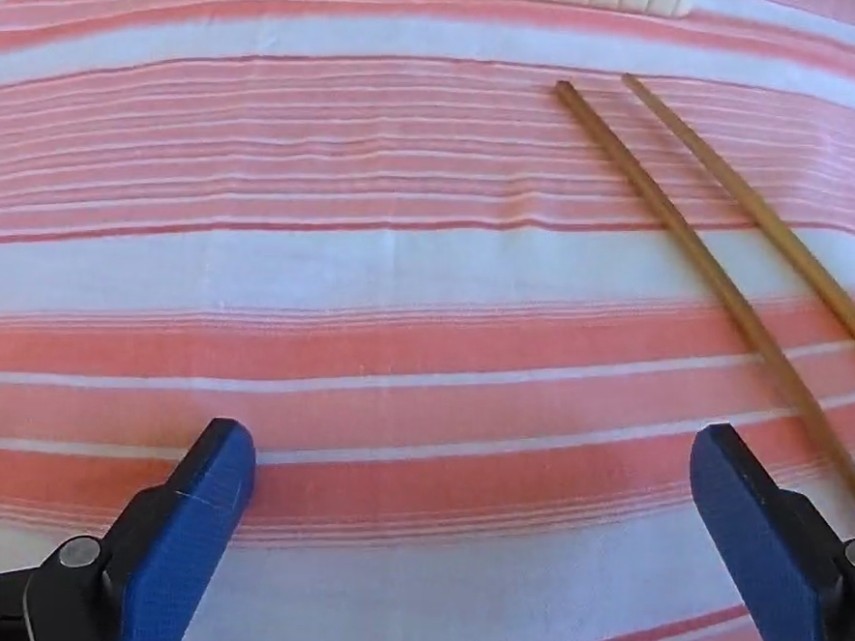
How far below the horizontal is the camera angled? 58 degrees
